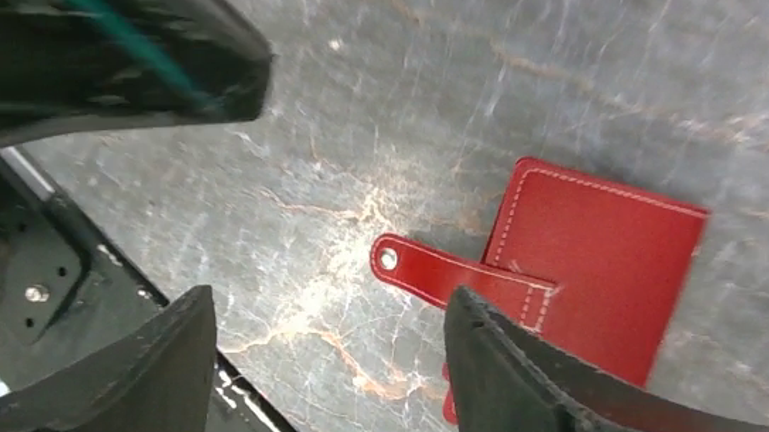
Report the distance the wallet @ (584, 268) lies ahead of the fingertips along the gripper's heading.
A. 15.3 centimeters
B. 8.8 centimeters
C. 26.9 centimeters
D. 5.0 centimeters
D. 5.0 centimeters

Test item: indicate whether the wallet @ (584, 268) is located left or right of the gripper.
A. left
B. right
B. right

